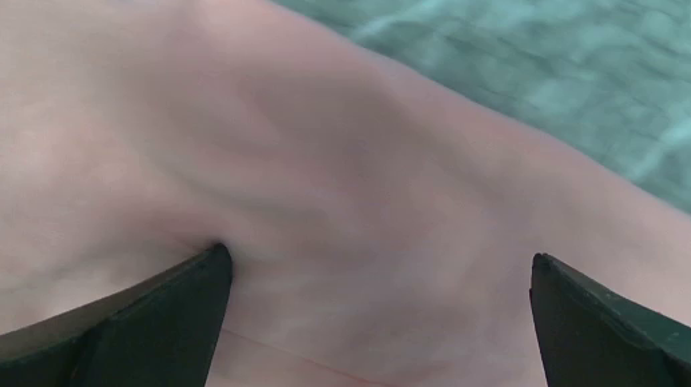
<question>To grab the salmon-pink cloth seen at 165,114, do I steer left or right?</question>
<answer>Left.</answer>
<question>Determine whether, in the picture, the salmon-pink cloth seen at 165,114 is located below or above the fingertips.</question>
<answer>Above.</answer>
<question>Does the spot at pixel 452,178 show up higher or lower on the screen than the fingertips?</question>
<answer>Higher.</answer>
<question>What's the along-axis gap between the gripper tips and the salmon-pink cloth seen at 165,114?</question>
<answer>About 20 millimetres.</answer>
